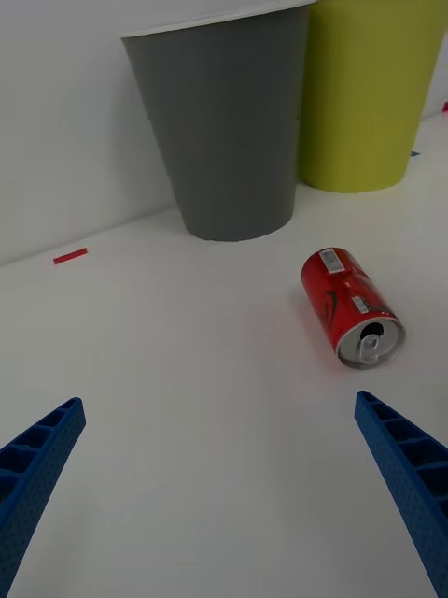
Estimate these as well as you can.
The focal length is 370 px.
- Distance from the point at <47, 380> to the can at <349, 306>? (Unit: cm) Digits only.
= 26.0
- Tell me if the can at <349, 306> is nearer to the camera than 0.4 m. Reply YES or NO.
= YES.
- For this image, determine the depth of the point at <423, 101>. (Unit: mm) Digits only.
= 475
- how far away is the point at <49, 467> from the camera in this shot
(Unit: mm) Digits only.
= 111
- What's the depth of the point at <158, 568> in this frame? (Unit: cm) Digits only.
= 19.3
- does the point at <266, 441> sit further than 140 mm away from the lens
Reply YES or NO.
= YES.
